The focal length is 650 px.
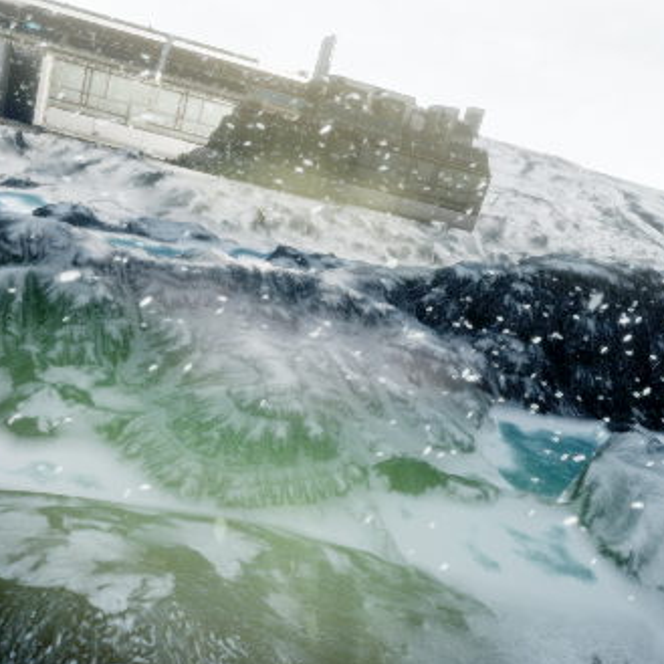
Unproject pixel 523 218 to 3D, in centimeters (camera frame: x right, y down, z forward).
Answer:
(1029, -626, 3498)

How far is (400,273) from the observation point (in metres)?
17.6

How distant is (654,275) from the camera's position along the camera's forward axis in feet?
58.1

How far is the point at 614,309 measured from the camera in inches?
641

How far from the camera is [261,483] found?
8.05m

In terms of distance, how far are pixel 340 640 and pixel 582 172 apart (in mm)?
56358

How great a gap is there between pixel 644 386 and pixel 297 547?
11.4 m

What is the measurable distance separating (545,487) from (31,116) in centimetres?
2214

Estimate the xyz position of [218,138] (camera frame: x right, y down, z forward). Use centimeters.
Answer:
(-452, -775, 2479)

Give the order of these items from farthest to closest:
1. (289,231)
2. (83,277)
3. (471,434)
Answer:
(289,231)
(471,434)
(83,277)

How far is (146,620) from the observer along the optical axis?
4.42m

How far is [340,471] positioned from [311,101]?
20688 mm

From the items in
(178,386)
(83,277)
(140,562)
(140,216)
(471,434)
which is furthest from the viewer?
(140,216)

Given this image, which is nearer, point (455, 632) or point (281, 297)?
point (455, 632)

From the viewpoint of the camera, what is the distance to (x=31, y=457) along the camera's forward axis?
25.1ft

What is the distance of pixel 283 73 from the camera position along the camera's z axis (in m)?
27.2

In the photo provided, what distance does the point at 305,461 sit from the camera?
8531 mm

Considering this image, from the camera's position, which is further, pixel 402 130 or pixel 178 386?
pixel 402 130

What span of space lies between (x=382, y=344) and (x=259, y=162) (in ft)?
49.5

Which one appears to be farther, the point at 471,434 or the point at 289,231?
the point at 289,231

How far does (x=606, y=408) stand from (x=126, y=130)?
19.4 metres

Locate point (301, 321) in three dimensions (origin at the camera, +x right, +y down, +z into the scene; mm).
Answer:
(-579, -235, 11802)

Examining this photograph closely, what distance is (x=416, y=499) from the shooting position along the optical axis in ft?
30.0
